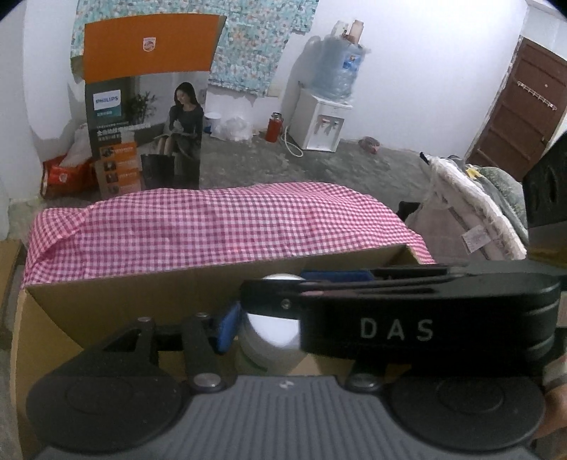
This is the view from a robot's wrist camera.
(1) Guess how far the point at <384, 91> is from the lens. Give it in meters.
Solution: 1.628 m.
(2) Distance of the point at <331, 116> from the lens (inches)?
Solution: 57.5 in.
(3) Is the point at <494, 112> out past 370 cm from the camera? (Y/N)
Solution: N.
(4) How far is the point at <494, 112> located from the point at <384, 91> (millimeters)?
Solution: 1603 mm.
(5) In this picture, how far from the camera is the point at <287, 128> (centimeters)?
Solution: 164.6 cm.
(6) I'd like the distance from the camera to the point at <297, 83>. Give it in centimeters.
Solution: 145.1 cm.
